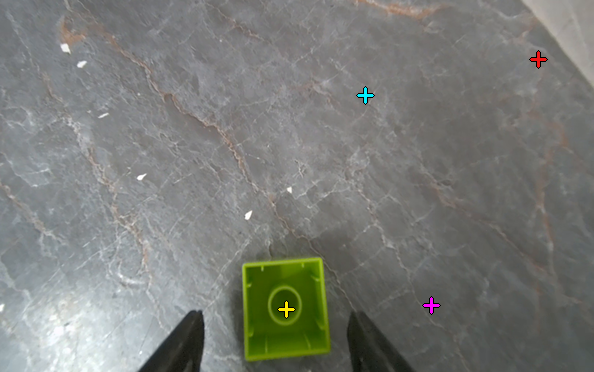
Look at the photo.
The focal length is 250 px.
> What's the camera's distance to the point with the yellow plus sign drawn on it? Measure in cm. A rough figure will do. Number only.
10
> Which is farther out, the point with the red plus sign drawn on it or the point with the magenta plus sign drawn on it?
point with the red plus sign drawn on it
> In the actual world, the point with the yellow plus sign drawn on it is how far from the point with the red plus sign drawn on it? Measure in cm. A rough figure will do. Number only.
20
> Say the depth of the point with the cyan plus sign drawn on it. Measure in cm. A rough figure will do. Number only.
14
